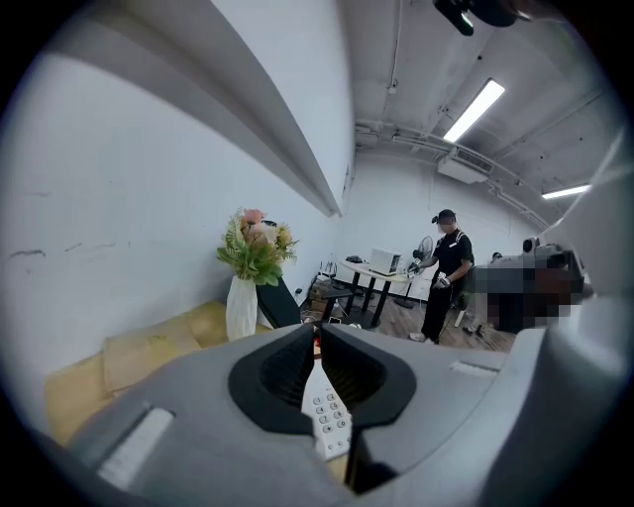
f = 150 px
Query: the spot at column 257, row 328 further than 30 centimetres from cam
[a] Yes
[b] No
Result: [a] Yes
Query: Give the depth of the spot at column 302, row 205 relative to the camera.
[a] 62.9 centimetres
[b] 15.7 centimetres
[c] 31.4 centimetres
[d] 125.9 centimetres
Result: [d] 125.9 centimetres
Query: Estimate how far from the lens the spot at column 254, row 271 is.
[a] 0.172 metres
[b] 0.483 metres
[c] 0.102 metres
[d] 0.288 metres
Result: [d] 0.288 metres
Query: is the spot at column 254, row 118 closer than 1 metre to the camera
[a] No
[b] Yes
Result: [b] Yes
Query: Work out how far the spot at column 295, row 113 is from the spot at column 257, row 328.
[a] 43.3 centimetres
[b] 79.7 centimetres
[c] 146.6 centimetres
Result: [b] 79.7 centimetres
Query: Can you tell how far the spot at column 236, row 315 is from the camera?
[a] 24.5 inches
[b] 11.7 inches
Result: [b] 11.7 inches
